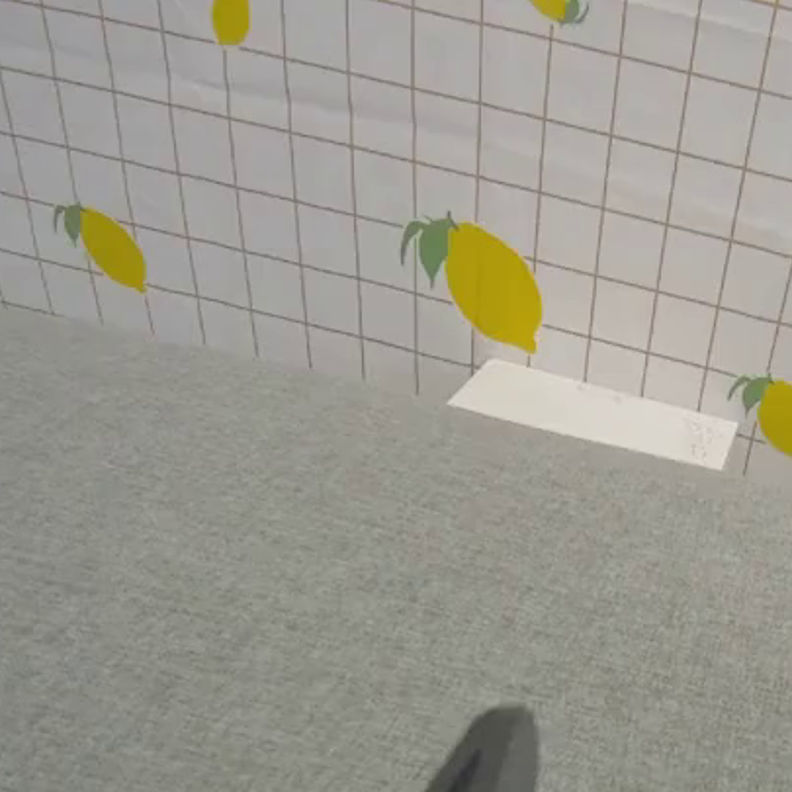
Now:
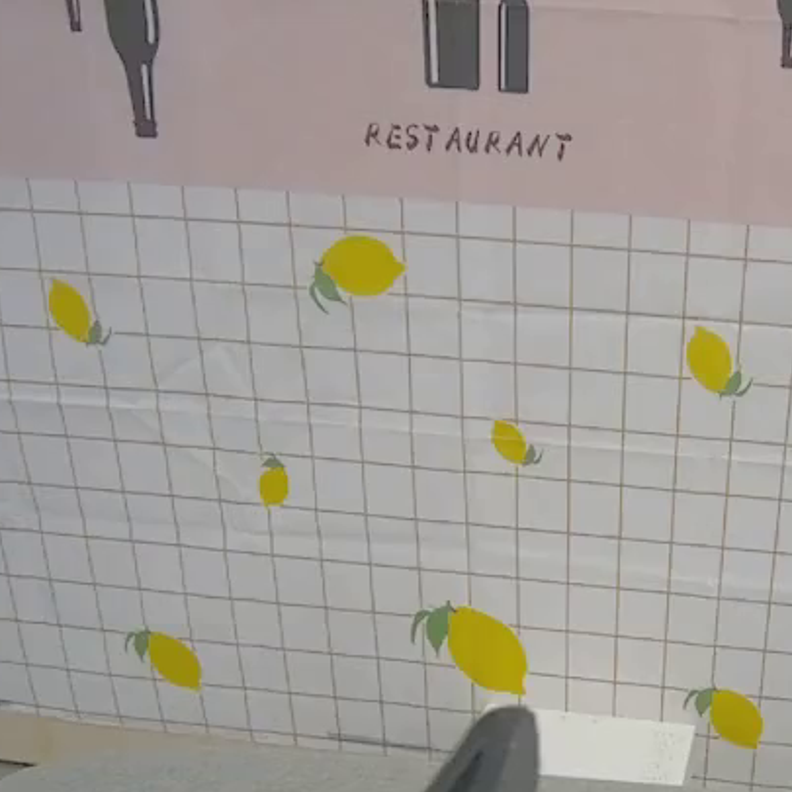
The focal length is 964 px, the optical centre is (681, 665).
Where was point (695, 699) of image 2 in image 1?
[743, 389]
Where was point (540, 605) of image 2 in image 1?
[565, 234]
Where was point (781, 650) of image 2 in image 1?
out of view
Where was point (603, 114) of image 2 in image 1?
out of view
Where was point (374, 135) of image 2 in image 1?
out of view
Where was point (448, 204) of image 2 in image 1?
out of view
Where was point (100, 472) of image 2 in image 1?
out of view
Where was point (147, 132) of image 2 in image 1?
out of view
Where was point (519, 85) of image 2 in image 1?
out of view
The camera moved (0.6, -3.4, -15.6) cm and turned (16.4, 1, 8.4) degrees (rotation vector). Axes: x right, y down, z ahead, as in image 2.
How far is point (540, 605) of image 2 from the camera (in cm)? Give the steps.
Match in image 1: (565, 234)
Lens distortion: small
Corrected for the turn = (565, 234) rotated by (-16.4, -1, -8.4) degrees = (520, 554)
Parallax in y = 554 - 605 = -51 px
Pixels from centre = 554 - 665 = -111 px
Depth = (focal length × move down - pixels from centre × move ahead) / parallax = (964 × (-3.4) - (-111) × (-15.6)) / (-51) = (-3277.6 - 1731.6) / (-51) = -5009.2 / (-51) = 98.2 cm
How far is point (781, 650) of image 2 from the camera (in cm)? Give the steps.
Match in image 1: out of view, so can't triangulate
Depth by eye ≈ 96.0 cm
